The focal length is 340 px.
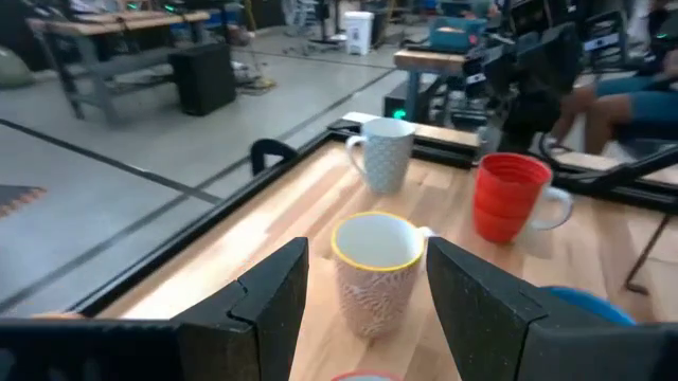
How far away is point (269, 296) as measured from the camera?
66 mm

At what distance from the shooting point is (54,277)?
1.540 metres

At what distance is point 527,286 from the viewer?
0.072m

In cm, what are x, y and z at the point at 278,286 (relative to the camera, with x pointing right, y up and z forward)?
(-1.3, -1.9, 7.1)

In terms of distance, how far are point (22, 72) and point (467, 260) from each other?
16.612 ft

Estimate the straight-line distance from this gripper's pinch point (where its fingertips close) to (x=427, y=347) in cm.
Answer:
27.8

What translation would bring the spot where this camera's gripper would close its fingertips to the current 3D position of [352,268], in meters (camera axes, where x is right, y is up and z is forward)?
(-0.001, -0.045, 0.184)

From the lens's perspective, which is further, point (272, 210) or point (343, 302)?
point (272, 210)

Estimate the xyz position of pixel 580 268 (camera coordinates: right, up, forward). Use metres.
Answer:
(0.304, -0.096, 0.433)

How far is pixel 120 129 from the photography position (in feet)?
9.893

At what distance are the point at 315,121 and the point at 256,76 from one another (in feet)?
5.093

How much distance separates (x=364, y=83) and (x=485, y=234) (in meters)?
4.076

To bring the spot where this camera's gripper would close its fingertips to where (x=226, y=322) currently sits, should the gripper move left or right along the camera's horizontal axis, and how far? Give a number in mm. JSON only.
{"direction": "left", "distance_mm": 29}

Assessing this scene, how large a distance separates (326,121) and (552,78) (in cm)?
288.4

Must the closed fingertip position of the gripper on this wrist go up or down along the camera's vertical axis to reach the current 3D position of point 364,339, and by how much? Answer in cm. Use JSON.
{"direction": "down", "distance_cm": 13.0}

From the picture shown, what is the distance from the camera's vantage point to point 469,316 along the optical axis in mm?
79

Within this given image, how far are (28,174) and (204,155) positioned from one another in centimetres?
114.2

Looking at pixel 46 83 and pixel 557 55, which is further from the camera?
pixel 46 83

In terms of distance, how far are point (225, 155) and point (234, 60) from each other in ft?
8.539

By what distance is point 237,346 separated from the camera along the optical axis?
48 millimetres

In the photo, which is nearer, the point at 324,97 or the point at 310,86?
the point at 324,97

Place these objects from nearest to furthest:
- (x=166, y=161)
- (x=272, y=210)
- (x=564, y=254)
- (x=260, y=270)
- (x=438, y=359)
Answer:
(x=260, y=270), (x=438, y=359), (x=564, y=254), (x=272, y=210), (x=166, y=161)

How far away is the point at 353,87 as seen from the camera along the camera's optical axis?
415.4 centimetres

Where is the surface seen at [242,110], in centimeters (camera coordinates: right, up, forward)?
(-100.5, 83.9, 347.2)

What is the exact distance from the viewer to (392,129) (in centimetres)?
56.2

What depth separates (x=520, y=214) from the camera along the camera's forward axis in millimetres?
428

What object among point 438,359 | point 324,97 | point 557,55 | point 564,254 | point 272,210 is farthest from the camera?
point 324,97
